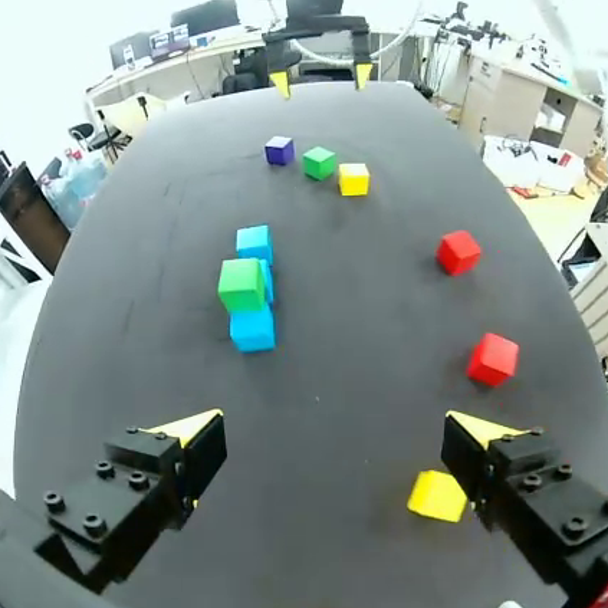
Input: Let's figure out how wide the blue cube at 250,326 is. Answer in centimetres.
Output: The width across the blue cube at 250,326 works out to 3.4 cm.
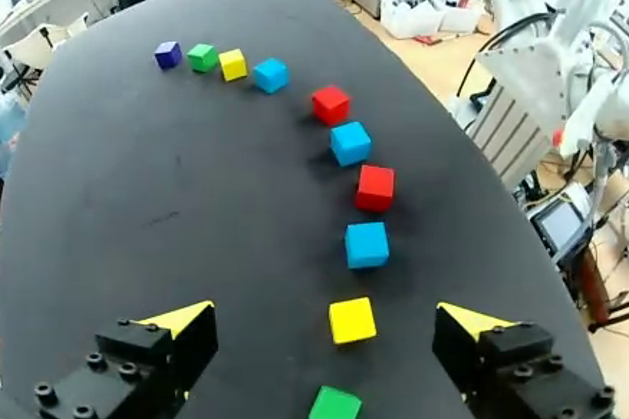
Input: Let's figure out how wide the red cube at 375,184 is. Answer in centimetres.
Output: The width across the red cube at 375,184 works out to 3.2 cm.
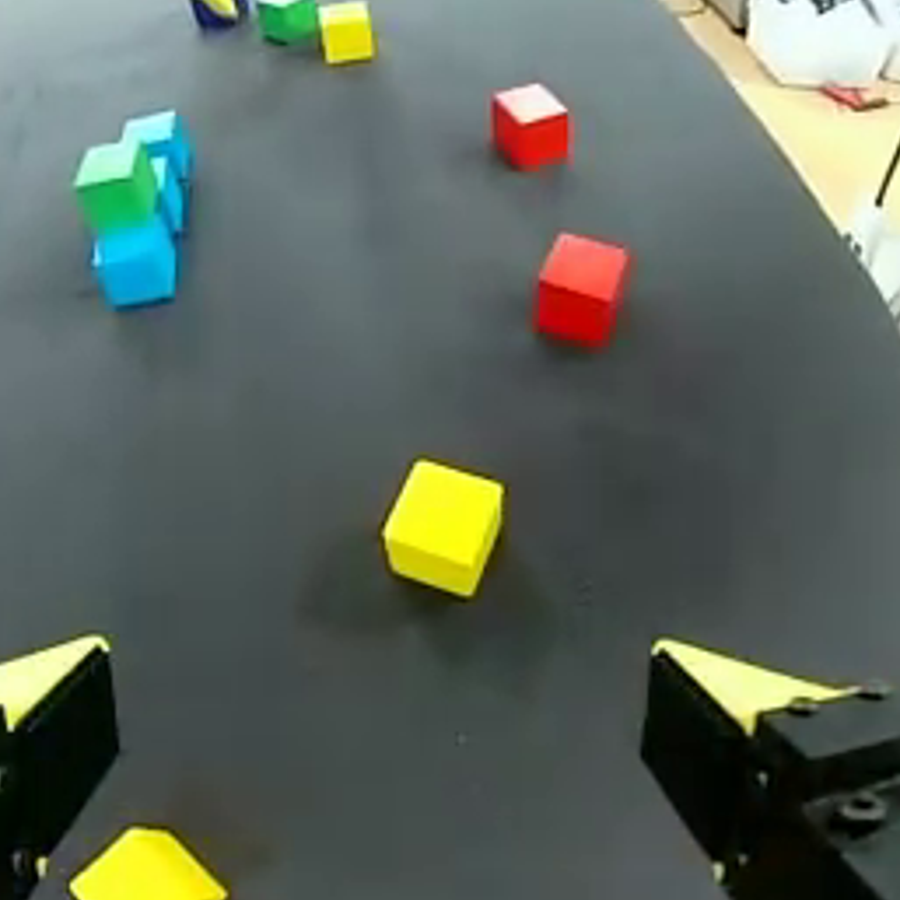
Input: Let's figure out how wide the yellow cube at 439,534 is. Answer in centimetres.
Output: The width across the yellow cube at 439,534 works out to 3.3 cm.
